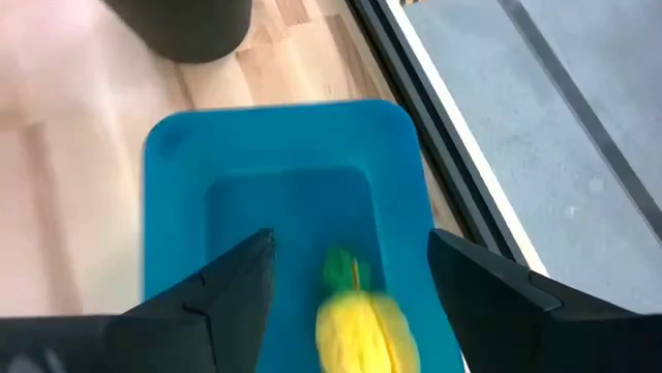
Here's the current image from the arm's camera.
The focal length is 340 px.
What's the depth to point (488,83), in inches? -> About 50.1in
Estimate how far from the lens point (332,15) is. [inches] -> About 10.2in
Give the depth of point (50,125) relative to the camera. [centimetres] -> About 21.2cm
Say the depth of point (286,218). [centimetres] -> About 21.1cm
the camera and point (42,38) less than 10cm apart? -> No
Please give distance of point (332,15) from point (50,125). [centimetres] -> About 20.8cm
